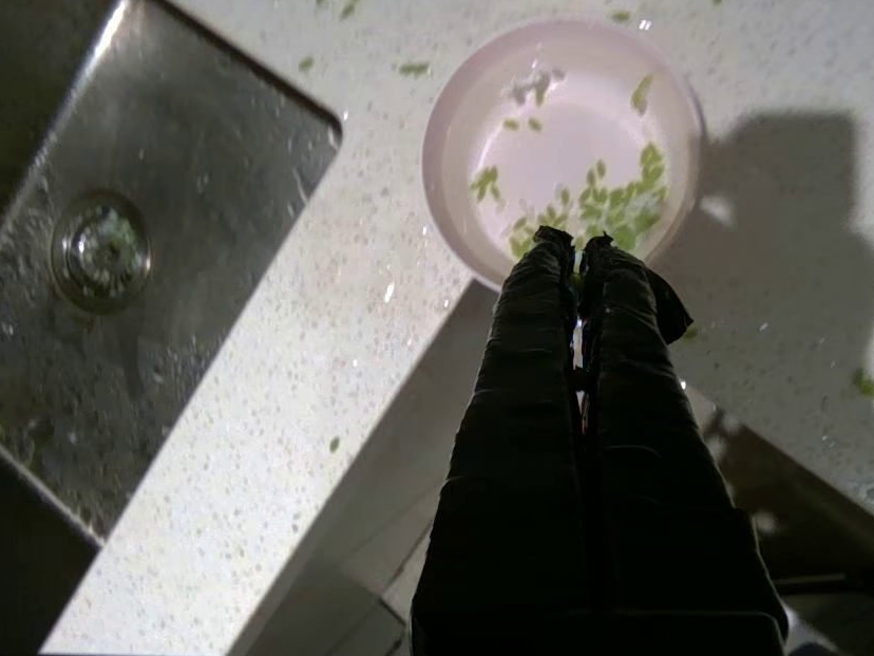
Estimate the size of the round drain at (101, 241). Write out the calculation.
True span: about 11.6 cm
Edge pixels: (101, 192), (101, 313)
Apparent span = 313 - 192 = 121 px
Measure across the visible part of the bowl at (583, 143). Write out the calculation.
True span: about 13.6 cm
Edge pixels: (423, 171), (702, 123)
Apparent span = sqrt((702 - 423)^2 + (171 - 123)^2) = 283 px
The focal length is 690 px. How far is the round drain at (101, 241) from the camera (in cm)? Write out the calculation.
Depth = focal length * true span / apparent span = 690 * 11.6 / 121 = 66.1 cm
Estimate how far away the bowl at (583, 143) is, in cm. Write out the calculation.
Depth = focal length * true span / apparent span = 690 * 13.6 / 283 = 33.2 cm
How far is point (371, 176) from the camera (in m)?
0.36
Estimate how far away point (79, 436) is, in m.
0.68
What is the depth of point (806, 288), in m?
0.32
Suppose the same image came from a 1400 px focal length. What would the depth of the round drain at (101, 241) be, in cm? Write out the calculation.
Depth = focal length * true span / apparent span = 1400 * 11.6 / 121 = 134.2 cm
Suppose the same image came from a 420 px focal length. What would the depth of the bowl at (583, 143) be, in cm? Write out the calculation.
Depth = focal length * true span / apparent span = 420 * 13.6 / 283 = 20.2 cm
